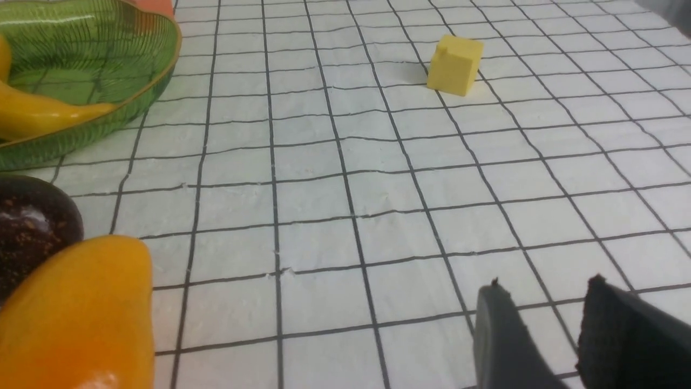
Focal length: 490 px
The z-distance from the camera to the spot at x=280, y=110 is 41.0 cm.
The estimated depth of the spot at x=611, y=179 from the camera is 36.5 cm.
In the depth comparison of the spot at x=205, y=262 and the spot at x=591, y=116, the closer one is the spot at x=205, y=262.
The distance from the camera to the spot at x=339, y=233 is 31.3 cm.
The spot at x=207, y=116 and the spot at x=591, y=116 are 32.6 cm apart.
